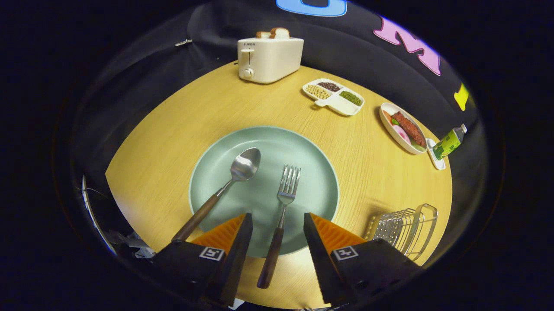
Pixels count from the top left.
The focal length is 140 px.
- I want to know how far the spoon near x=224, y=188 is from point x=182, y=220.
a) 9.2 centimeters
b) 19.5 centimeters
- a) 9.2 centimeters
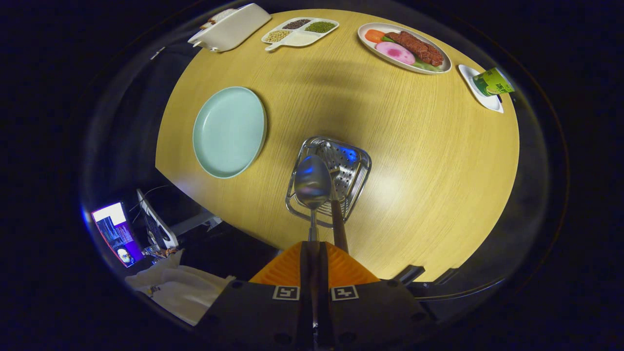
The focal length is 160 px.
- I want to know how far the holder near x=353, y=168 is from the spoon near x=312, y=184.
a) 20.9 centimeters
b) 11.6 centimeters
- b) 11.6 centimeters
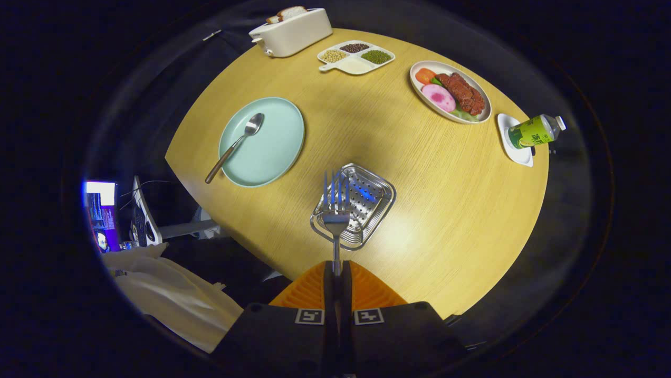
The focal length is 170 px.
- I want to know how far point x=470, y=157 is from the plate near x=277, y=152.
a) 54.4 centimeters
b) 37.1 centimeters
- b) 37.1 centimeters
